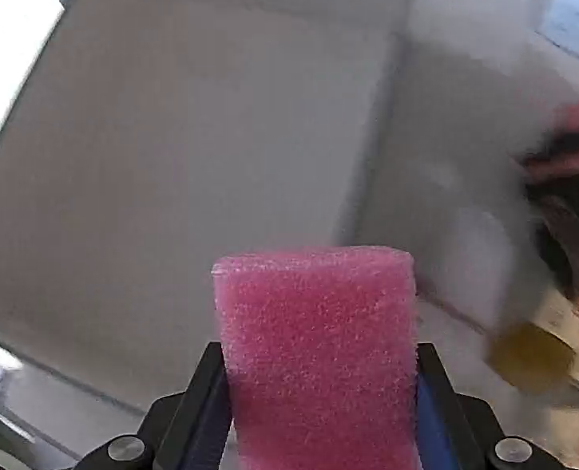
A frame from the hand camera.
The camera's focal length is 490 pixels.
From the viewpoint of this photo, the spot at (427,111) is 30.9 cm away.
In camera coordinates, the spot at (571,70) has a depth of 30.7 cm.
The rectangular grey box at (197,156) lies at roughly 31.4 cm from the camera.
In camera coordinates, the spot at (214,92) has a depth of 32.4 cm.
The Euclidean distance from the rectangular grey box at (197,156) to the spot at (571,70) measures 27.7 cm.
